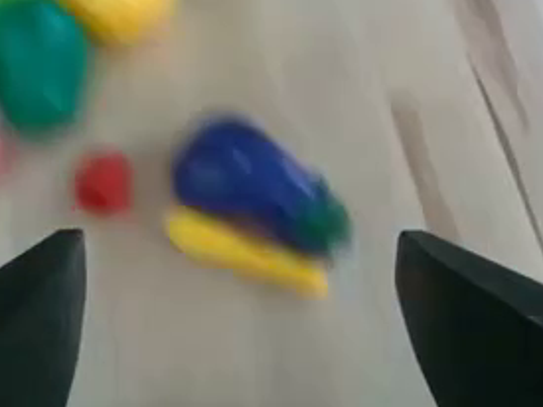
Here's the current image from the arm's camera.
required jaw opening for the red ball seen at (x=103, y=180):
22 millimeters
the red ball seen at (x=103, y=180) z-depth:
253 millimeters
